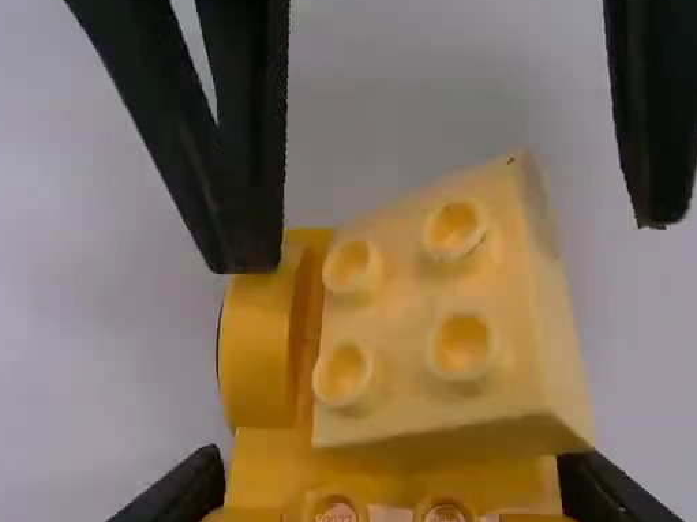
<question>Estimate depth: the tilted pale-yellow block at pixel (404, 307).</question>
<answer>Roughly 7.0 centimetres.</answer>
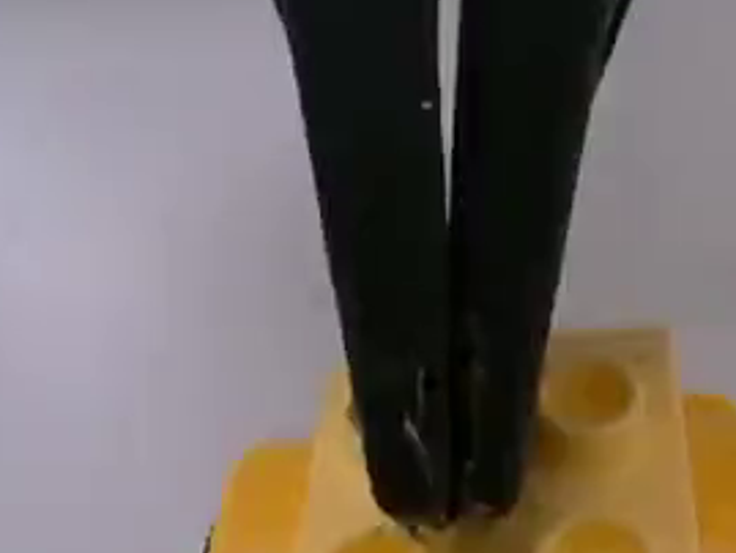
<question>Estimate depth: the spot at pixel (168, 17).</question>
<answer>Roughly 25.9 centimetres.</answer>
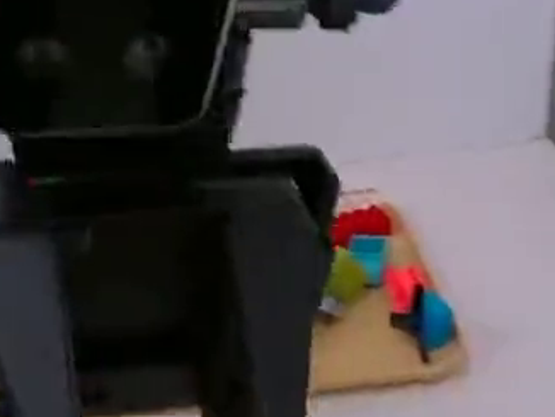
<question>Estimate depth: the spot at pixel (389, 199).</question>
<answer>Roughly 74.8 centimetres.</answer>
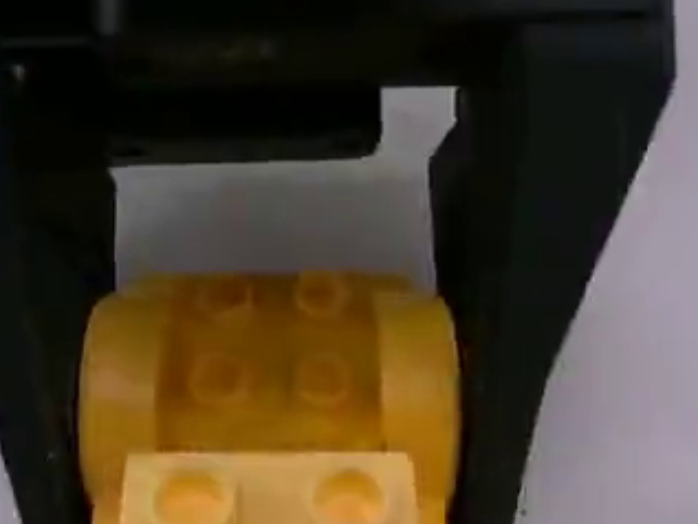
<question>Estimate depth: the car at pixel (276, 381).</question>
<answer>Roughly 12.6 centimetres.</answer>
